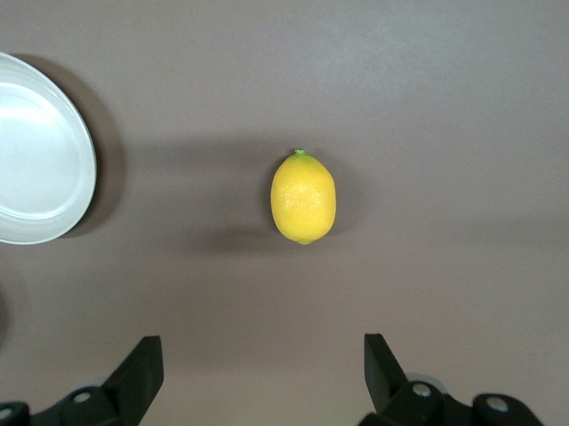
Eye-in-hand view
Input: Because of the plate at (48, 163), which side of the frame is the safe lane, right or left?
a. left b. right
Output: b
Input: In normalised coordinates running from -1 at the left edge to +1 at the right edge, is the plate at (48, 163)'s horizontal coordinate positive or negative?
a. positive b. negative
Output: b
